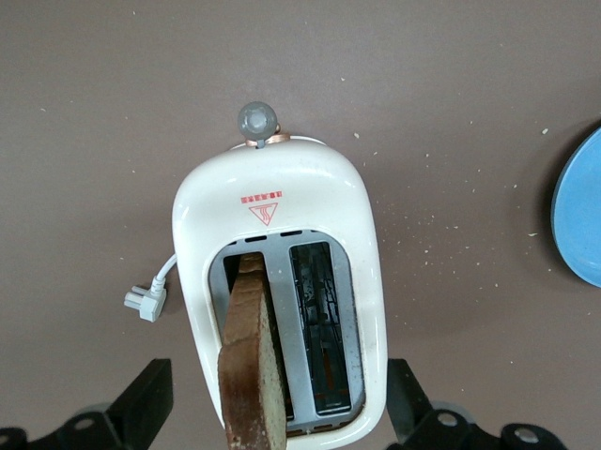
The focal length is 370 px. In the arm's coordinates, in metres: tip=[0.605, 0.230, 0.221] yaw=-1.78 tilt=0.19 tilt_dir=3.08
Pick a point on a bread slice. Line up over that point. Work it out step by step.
Bread slice: at (249, 369)
Where the gripper would land: (284, 295)
Gap right in the image ~ -0.016 m
Gap up in the image ~ -0.008 m
Image right, in the arm's axes = (cos(yaw), sin(yaw)) = (cos(-1.78), sin(-1.78)) = (-0.208, -0.978)
Image up, in the arm's axes = (-sin(yaw), cos(yaw)) = (0.978, -0.208)
Move = gap right * image right + gap up * image up = -0.016 * (-0.208, -0.978) + (-0.008) * (0.978, -0.208) = (-0.004, 0.017) m
Goal = tip + move = (0.605, 0.230) + (-0.004, 0.017) = (0.601, 0.247) m
Distance to move = sqrt((-0.004)**2 + 0.017**2) = 0.017 m
Lined up to begin with (within 0.02 m)? 0.017 < 0.02, so yes
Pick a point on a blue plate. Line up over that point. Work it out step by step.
Blue plate: at (577, 199)
Where the gripper would land: (284, 295)
Gap right in the image ~ 0.310 m
Gap up in the image ~ 0.025 m
Image right, in the arm's axes = (cos(yaw), sin(yaw)) = (cos(-1.78), sin(-1.78)) = (-0.208, -0.978)
Image up, in the arm's axes = (-sin(yaw), cos(yaw)) = (0.978, -0.208)
Move = gap right * image right + gap up * image up = 0.310 * (-0.208, -0.978) + 0.025 * (0.978, -0.208) = (-0.040, -0.308) m
Goal = tip + move = (0.605, 0.230) + (-0.040, -0.308) = (0.565, -0.078) m
Distance to move = sqrt((-0.040)**2 + (-0.308)**2) = 0.311 m
Lined up to begin with (within 0.02 m)? 0.311 >= 0.02, so no
